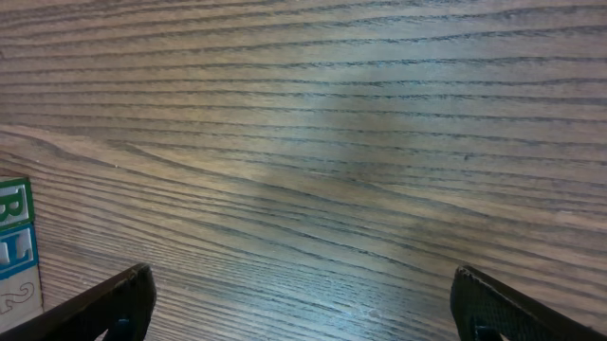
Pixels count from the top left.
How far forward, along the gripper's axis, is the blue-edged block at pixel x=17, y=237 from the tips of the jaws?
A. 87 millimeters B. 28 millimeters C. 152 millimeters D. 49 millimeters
A.
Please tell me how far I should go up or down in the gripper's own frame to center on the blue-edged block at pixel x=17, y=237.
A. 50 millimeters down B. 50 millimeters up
A.
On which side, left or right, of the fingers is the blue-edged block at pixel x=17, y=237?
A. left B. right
A.
